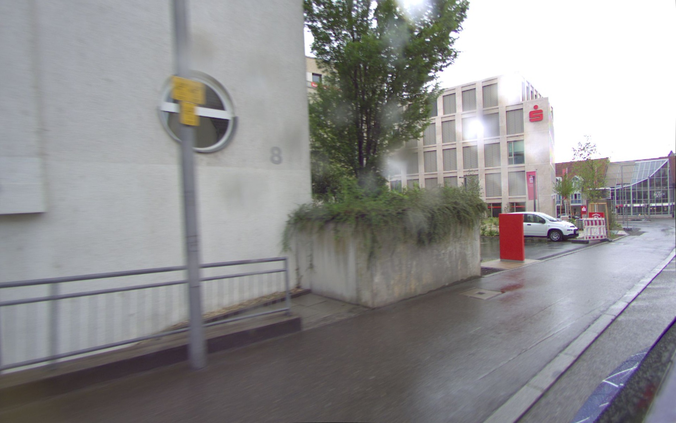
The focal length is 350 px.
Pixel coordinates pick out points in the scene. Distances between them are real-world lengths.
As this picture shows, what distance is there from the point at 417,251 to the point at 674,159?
9347 centimetres

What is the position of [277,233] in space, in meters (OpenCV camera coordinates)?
(-1.03, 0.47, 6.42)

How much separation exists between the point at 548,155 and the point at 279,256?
45.0 m

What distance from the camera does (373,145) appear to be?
7.46 m

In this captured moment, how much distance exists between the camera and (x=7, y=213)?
155 inches

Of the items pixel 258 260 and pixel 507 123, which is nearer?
pixel 258 260

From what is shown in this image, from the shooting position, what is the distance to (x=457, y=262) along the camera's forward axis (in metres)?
6.93

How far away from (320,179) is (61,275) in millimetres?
6646

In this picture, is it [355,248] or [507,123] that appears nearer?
[355,248]

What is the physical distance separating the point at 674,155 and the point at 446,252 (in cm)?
10041

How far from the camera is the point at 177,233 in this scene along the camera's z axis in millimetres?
5239

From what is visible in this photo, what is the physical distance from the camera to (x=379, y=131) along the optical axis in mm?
7495

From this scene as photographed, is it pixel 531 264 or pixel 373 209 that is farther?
pixel 531 264

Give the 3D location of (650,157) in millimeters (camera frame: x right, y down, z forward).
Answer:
(71667, -10833, 79013)

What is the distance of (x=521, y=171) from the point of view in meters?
43.8

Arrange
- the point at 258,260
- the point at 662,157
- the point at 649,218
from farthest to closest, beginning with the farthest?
the point at 662,157 > the point at 649,218 > the point at 258,260

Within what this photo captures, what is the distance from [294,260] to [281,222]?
765 mm

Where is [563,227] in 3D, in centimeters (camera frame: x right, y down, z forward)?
(1156, 96, 1755)

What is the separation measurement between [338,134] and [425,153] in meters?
45.1

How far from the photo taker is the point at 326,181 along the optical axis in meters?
10.7

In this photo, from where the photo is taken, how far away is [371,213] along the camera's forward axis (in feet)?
17.1

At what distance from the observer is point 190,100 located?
3.25m

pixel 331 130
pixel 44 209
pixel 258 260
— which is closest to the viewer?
pixel 44 209
